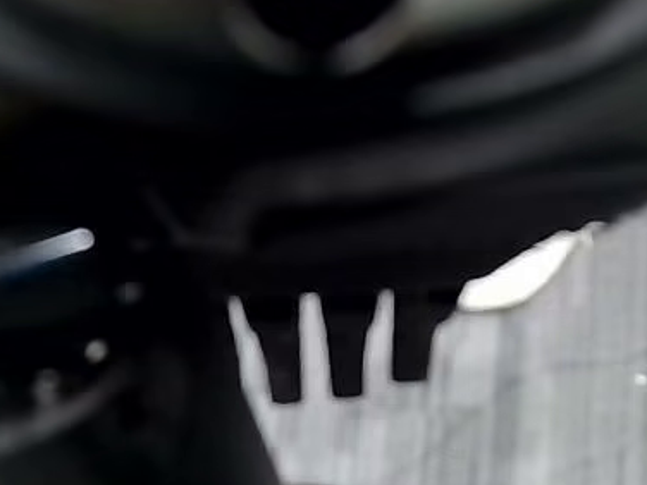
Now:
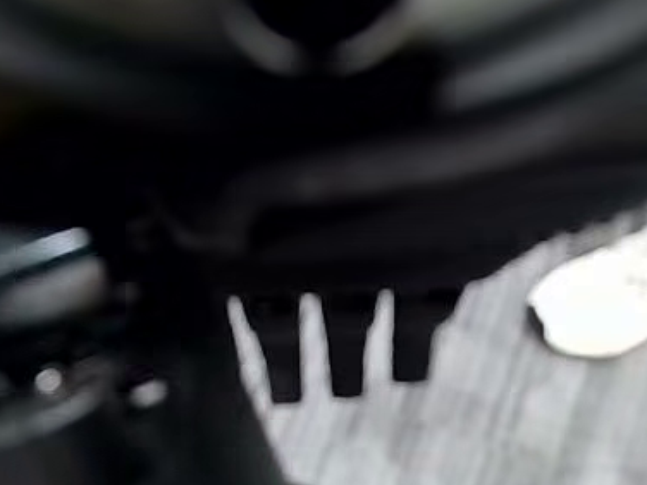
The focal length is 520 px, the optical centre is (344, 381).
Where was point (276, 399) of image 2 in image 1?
on the gripper
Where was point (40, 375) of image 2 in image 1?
moved
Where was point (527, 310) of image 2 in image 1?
hidden
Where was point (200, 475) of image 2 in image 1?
on the gripper
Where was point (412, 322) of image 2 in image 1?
on the gripper
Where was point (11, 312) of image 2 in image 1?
on the gripper
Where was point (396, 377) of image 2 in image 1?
on the gripper
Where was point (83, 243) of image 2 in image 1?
on the gripper
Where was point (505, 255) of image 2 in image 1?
on the gripper
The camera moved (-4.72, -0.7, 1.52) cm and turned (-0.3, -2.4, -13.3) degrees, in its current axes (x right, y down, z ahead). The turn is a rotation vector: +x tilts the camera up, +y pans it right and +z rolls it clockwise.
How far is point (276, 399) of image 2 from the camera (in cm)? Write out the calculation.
In image 1: it moves with the camera, so can't triangulate
Depth ~ 13.8 cm
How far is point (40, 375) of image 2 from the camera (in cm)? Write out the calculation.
In image 1: it moved, so can't triangulate
Depth ~ 7.7 cm
